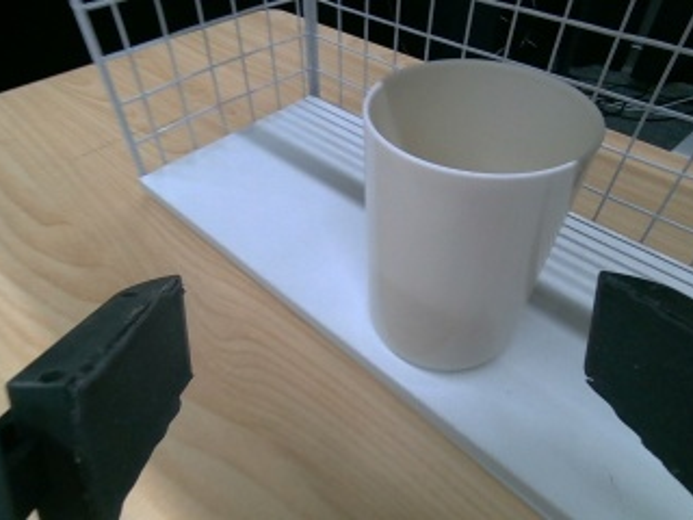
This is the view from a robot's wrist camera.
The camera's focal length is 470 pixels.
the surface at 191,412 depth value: 204 millimeters
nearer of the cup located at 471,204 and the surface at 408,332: The cup located at 471,204
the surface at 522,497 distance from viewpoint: 176 millimeters
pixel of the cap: Not in this picture
